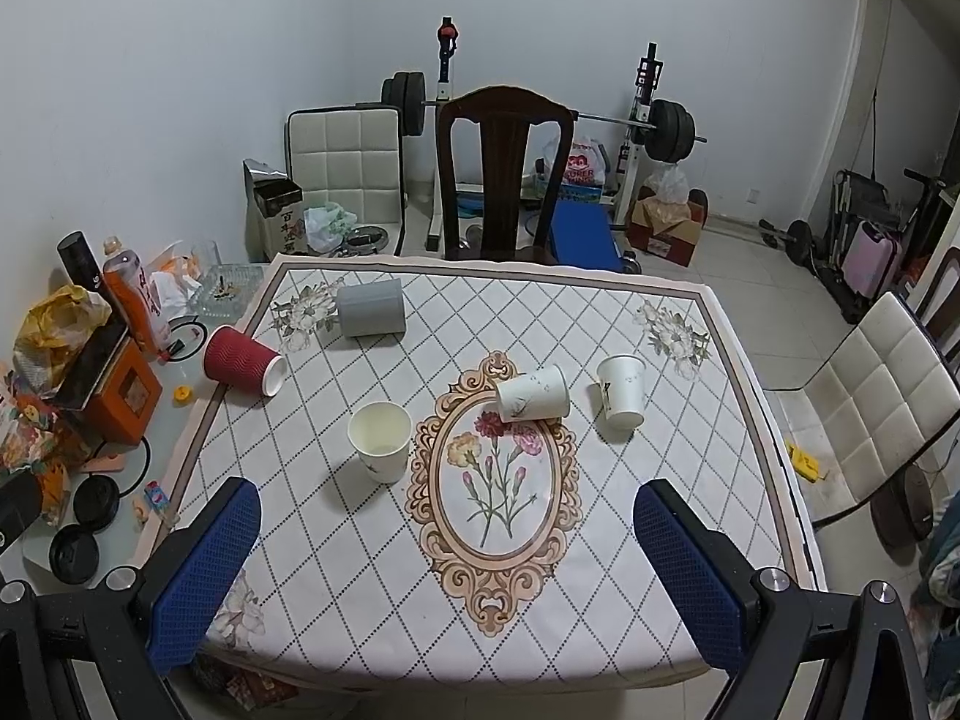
Would it be false to say the cream cup at 380,440 is to the left of the white paper cup at 532,394 from the camera's view? Answer: no
If a waterline drawn on the image rose steadily from its bottom edge, which of the grey cup at 371,310 or the cream cup at 380,440 would it reach last? Answer: the grey cup
Would a block dropped immediately to the image-left of the white paper cup at 532,394 crowd the space between the white paper cup at 532,394 and the red ribbed cup at 243,363? Answer: yes
